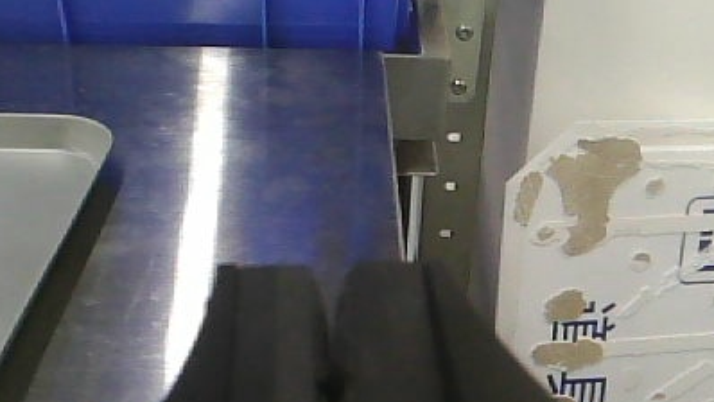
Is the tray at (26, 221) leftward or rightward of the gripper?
left
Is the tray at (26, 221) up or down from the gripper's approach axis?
down
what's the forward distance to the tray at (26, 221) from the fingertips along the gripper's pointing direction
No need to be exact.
about 240 mm
